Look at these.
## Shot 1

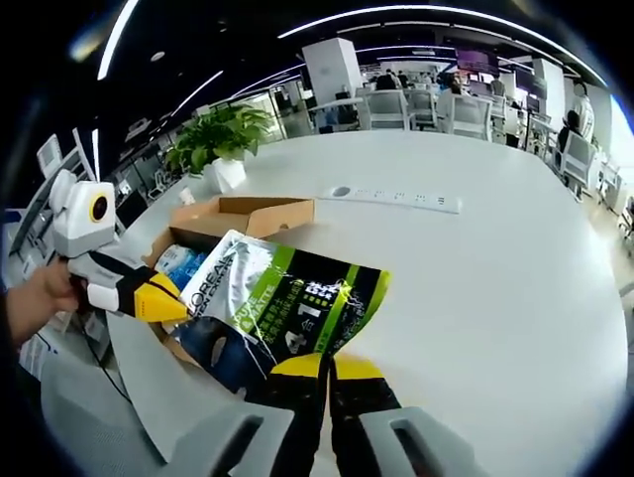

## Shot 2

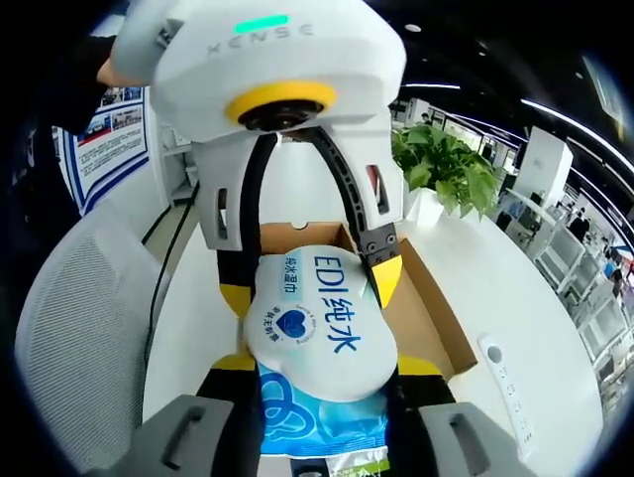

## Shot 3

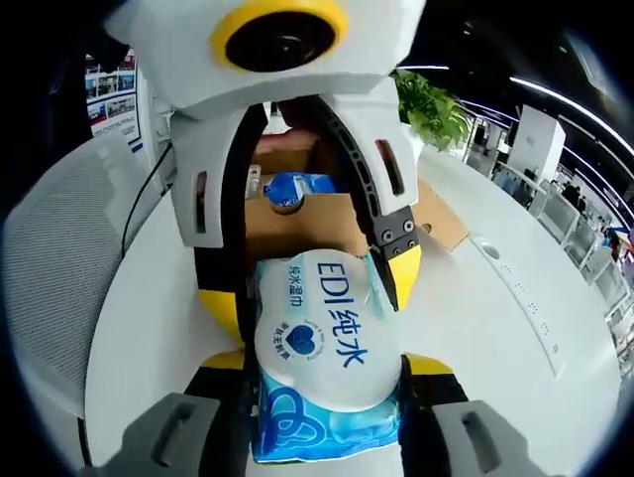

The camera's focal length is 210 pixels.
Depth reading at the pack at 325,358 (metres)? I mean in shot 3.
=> Roughly 0.086 m.
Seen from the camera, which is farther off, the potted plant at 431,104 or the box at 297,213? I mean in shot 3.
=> I'd go with the potted plant.
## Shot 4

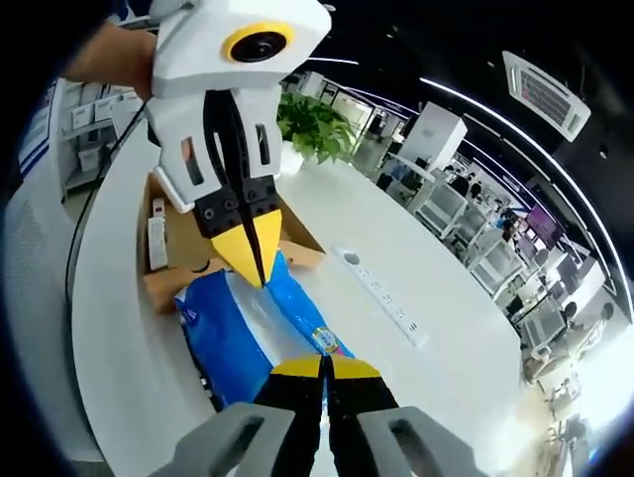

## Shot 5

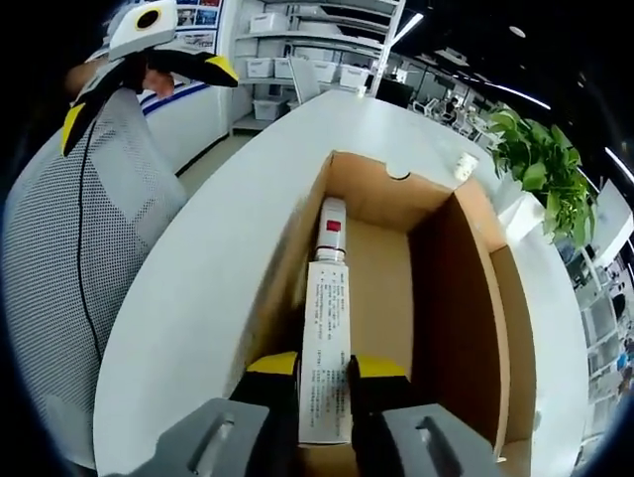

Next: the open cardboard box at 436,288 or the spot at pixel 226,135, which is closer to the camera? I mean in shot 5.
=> That's the open cardboard box at 436,288.
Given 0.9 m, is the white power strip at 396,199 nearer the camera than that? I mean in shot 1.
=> yes
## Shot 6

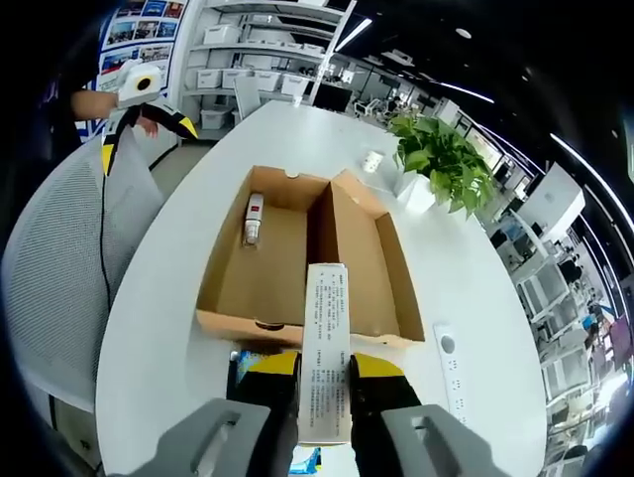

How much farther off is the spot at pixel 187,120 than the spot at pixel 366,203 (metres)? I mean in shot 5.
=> It's 0.945 m farther away.
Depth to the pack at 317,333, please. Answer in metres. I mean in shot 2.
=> I'd say 0.091 m.
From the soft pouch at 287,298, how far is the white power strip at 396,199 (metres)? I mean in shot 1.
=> That's roughly 0.317 m.
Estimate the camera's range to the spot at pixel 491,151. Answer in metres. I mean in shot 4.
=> 4.039 m from the camera.
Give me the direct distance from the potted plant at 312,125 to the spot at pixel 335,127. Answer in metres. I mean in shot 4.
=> My estimate is 0.074 m.
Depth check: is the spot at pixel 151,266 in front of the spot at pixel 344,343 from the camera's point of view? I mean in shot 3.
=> no
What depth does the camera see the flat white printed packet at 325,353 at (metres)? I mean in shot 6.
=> It's 0.104 m away.
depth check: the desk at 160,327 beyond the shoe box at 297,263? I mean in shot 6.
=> no
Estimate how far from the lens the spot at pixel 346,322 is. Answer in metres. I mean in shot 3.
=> About 0.102 m from the camera.
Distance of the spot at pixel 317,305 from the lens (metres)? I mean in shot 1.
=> It's 0.139 m away.
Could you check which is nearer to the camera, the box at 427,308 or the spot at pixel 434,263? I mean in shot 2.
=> The box at 427,308 is closest.
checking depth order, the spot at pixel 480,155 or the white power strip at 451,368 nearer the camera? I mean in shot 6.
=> The white power strip at 451,368 is closer.
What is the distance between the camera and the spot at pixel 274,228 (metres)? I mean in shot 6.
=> The spot at pixel 274,228 sits about 0.384 m away.
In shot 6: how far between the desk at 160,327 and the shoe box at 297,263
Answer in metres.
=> Somewhere around 0.245 m.
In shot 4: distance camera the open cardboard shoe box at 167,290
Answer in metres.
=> 0.203 m from the camera.
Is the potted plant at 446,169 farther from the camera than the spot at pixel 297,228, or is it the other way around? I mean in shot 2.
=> Probably the potted plant at 446,169.
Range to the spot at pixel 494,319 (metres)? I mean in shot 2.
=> Around 0.337 m.
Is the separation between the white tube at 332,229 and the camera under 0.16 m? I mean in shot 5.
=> no
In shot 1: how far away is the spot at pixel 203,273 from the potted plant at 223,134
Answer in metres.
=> Just about 0.572 m.
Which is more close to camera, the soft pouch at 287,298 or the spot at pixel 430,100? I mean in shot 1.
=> The nearer one is the soft pouch at 287,298.
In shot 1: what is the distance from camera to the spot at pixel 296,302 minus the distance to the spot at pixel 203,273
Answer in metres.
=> Approximately -0.023 m.
